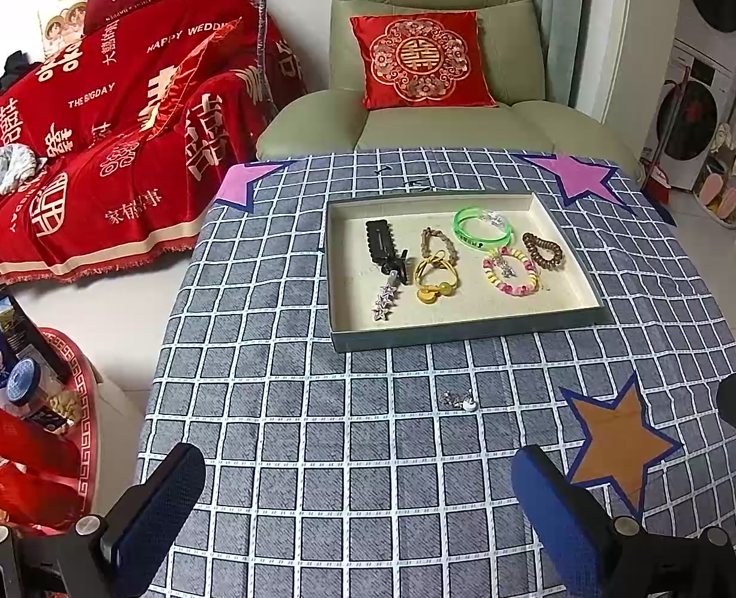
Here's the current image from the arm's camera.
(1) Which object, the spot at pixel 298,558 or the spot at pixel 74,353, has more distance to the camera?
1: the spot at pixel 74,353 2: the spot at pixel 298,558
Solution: 1: the spot at pixel 74,353
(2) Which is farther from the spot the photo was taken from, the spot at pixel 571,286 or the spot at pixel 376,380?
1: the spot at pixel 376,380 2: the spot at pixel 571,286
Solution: 2: the spot at pixel 571,286
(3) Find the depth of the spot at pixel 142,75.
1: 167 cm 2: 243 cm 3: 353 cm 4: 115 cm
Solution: 4: 115 cm
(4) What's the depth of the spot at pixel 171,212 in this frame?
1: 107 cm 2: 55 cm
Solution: 1: 107 cm
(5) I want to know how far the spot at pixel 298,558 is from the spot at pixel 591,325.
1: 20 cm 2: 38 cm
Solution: 2: 38 cm
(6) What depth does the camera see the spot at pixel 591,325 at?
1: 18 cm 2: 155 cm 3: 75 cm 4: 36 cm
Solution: 4: 36 cm
